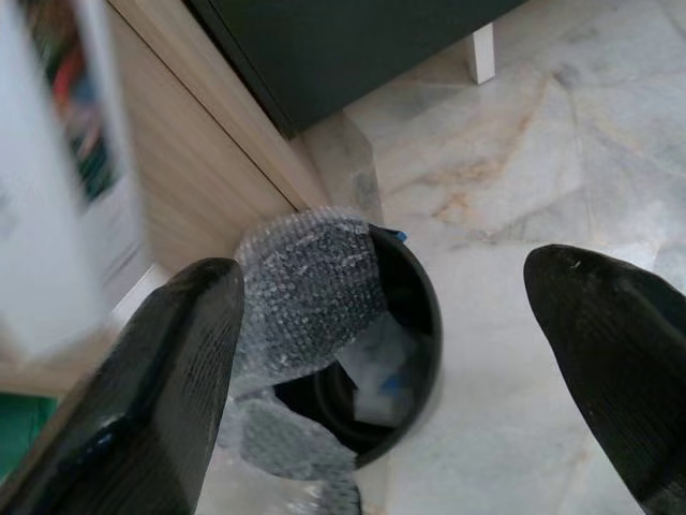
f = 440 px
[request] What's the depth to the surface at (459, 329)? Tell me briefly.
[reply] The surface at (459, 329) lies at roughly 70.5 centimetres from the camera.
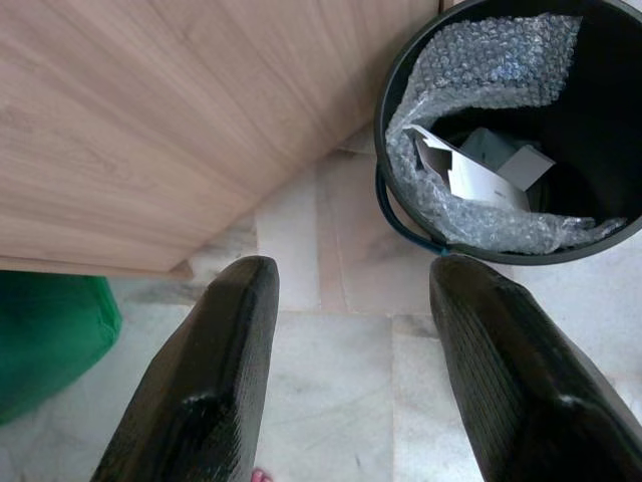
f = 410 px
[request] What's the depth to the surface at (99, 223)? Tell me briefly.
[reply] The surface at (99, 223) lies at roughly 47.7 centimetres from the camera.
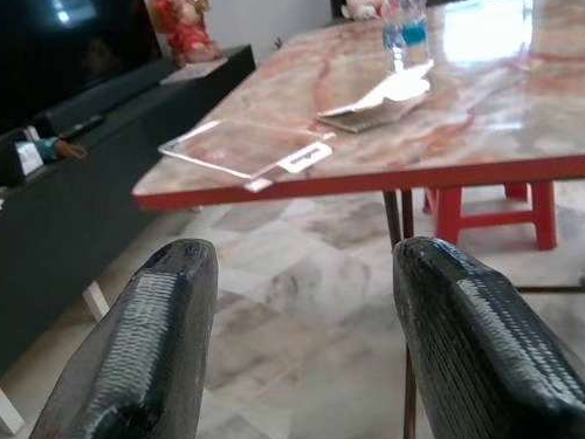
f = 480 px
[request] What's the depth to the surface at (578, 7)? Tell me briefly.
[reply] The surface at (578, 7) lies at roughly 82.7 centimetres from the camera.
